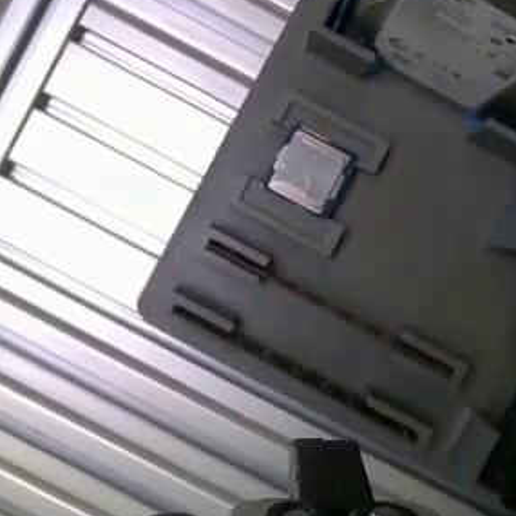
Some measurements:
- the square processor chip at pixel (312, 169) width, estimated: 36 mm.
